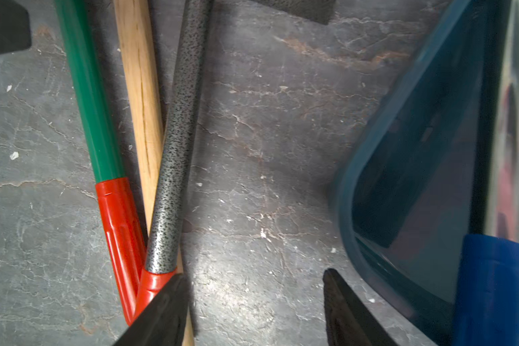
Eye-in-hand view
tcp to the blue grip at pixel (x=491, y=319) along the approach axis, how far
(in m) Close to 0.007 m.
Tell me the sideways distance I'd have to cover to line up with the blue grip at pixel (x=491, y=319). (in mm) Roughly 118 mm right for the blue grip at pixel (x=491, y=319).
